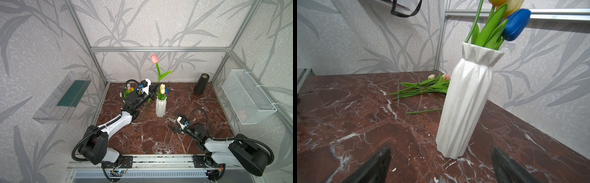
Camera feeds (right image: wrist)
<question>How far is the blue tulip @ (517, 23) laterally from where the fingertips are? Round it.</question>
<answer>12 centimeters right to line up with the blue tulip @ (517, 23).</answer>
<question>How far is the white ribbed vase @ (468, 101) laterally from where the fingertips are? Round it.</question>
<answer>5 centimeters right to line up with the white ribbed vase @ (468, 101).</answer>
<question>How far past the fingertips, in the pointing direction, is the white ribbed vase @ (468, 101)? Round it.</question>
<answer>That'd be 9 centimeters.</answer>
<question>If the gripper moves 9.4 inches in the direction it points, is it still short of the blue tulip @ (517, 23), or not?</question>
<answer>no</answer>
